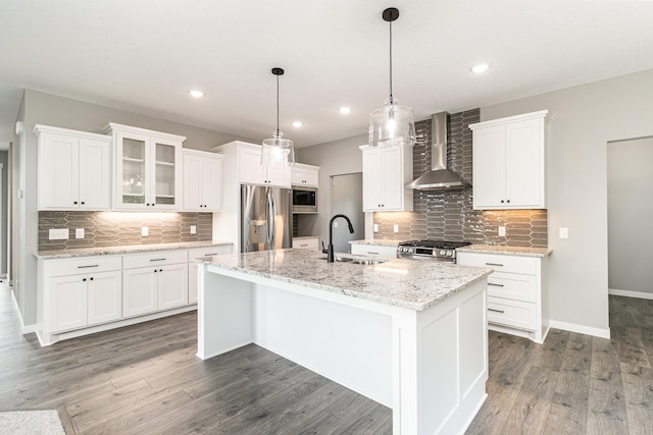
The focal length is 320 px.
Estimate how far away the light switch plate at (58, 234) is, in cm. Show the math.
Opposite edges: (48, 234), (69, 234)
Physical size ≈ 23.5 cm
Size in pixels = 69 - 48 = 21 px
Depth = focal length · physical size / size in pixels = 320 · 23.5 / 21 = 358.1 cm
